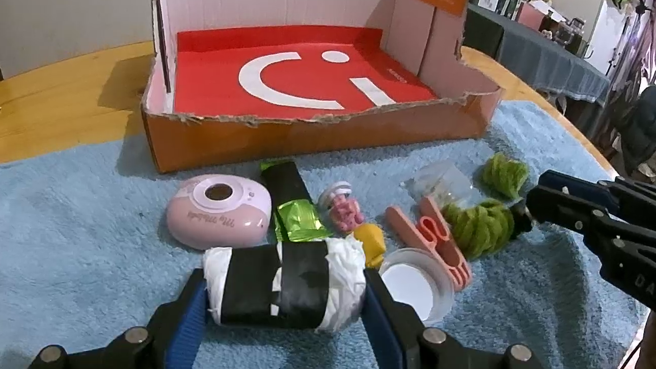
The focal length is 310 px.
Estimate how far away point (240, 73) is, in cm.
28.8
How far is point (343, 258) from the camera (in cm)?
10.8
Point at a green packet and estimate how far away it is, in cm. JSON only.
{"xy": [295, 207], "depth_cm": 16.3}
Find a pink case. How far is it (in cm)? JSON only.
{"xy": [221, 212], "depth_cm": 14.2}
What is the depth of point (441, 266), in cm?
14.1
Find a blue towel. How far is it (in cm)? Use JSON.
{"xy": [45, 250], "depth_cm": 14.0}
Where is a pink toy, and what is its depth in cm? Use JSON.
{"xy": [343, 204], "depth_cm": 16.2}
